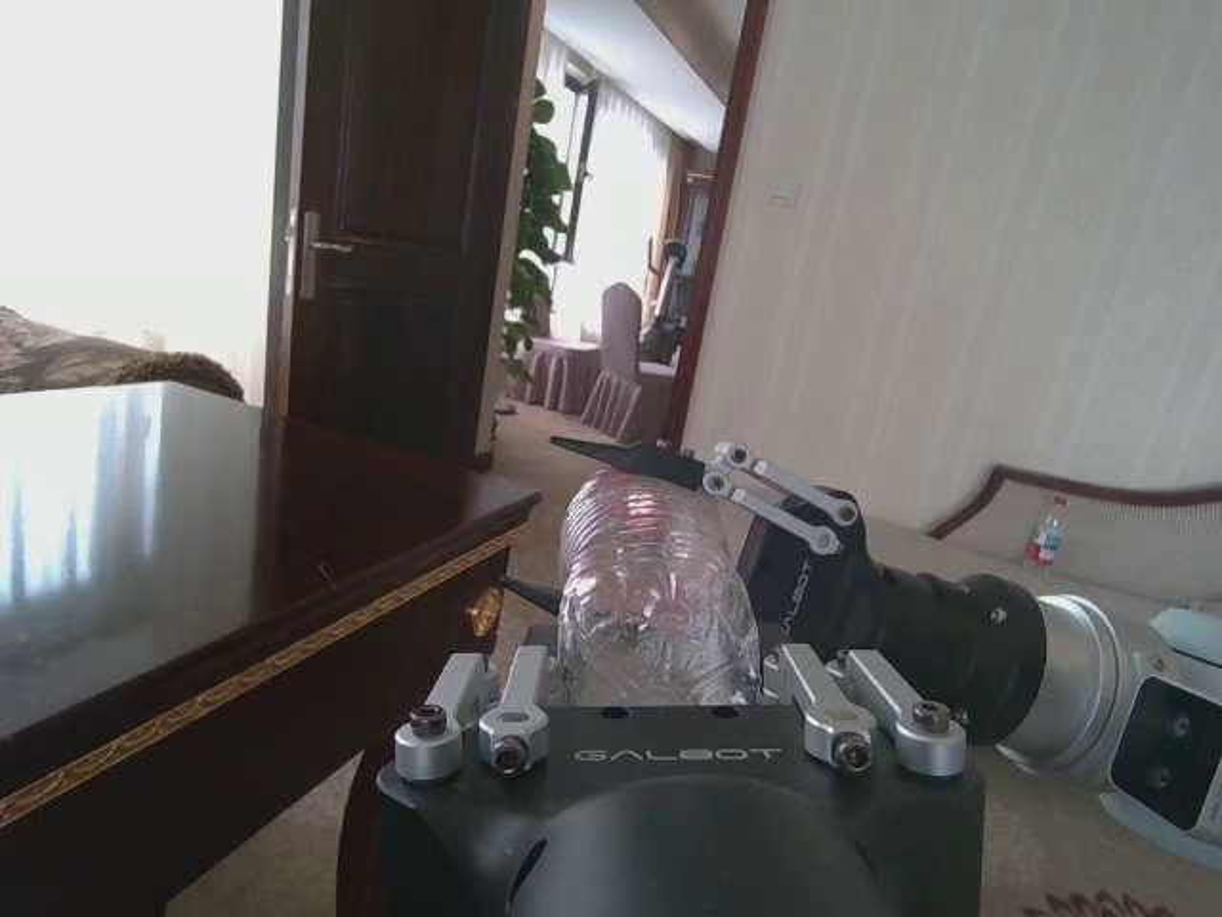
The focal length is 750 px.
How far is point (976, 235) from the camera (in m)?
1.995
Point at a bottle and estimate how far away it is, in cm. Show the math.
Position in the image: (1045, 539)
Edges: (1035, 566), (1063, 497)
Size in pixels = √((1063 - 1035)² + (566 - 497)²) = 74 px
True size ≈ 20.2 cm
Depth = focal length × true size / size in pixels = 750 × 20.2 / 74 = 204.7 cm
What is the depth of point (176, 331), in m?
2.253
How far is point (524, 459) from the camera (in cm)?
354.7
